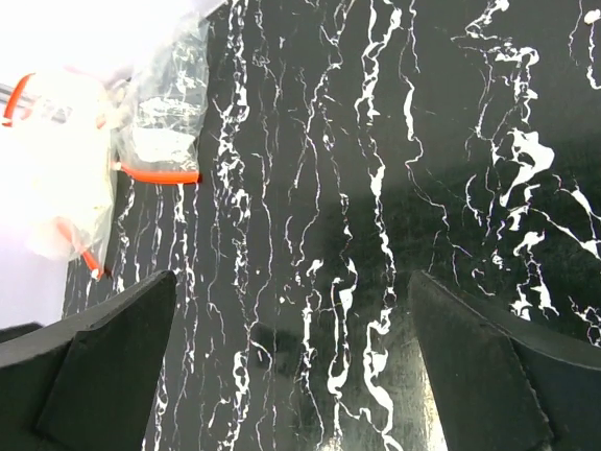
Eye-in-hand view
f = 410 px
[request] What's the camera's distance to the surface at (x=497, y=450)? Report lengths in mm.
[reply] Around 87 millimeters
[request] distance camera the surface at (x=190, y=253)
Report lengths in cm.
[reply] Around 54.6 centimeters
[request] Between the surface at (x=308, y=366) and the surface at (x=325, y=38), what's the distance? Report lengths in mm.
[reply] Around 349 millimeters
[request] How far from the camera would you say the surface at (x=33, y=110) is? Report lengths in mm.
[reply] Around 660 millimeters
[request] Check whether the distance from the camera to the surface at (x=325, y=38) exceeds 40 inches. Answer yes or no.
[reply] No
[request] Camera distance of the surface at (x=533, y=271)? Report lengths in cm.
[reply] Around 27.8 centimeters
